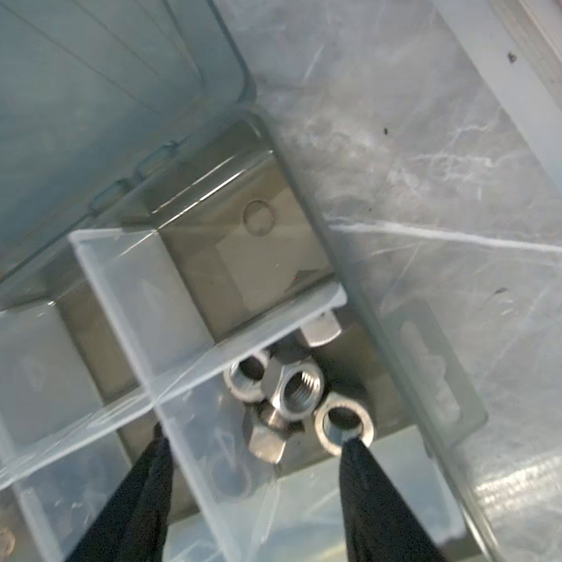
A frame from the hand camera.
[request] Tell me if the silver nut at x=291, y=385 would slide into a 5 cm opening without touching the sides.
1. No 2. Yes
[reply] 2.
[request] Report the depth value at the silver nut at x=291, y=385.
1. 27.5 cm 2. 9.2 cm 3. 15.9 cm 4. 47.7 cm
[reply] 3.
